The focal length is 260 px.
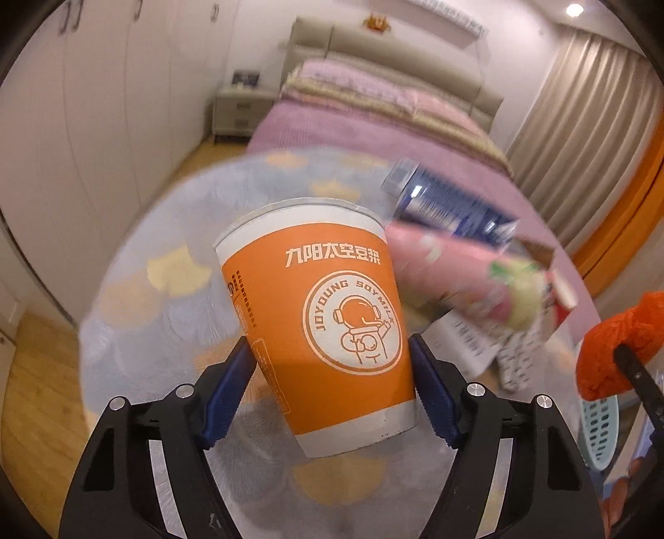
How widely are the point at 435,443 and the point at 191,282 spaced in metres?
0.21

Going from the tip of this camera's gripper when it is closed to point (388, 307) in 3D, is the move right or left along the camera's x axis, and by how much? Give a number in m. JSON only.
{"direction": "right", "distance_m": 0.022}

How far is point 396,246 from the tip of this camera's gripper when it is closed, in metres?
0.08

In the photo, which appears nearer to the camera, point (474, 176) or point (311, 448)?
point (311, 448)

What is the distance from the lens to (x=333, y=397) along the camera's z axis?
0.266 feet

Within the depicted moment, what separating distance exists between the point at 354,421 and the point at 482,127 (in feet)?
8.46

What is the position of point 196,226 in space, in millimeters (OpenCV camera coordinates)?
(-118, -42, 197)

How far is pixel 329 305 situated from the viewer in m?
0.09

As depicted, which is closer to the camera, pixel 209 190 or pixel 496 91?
pixel 209 190

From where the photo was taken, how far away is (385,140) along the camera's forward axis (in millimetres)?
1043

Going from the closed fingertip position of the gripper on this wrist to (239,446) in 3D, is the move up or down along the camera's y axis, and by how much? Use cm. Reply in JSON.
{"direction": "down", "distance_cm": 6.3}

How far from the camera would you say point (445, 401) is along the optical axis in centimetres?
7.0

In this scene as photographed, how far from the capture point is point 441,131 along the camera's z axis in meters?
1.30

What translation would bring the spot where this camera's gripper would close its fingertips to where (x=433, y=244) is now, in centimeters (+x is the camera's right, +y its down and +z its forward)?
(6.7, -5.5, 2.9)

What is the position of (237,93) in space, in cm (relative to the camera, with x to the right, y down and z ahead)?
(-68.3, -130.4, 139.2)

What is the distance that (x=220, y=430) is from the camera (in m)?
0.07

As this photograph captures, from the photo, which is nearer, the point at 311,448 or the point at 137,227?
the point at 311,448

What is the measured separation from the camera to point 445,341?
156 millimetres

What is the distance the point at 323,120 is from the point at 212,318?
1142 mm

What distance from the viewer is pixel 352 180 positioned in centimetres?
30.2

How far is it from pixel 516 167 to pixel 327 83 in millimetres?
2028

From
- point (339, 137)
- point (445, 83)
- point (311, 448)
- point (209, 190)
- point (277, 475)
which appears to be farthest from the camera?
point (445, 83)

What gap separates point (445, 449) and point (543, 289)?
0.421ft

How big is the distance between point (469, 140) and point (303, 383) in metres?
1.82

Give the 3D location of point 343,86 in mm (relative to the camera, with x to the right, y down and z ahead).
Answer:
(65, -1080, 1162)

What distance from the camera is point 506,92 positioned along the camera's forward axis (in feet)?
5.00

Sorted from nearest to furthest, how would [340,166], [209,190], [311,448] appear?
[311,448] < [209,190] < [340,166]
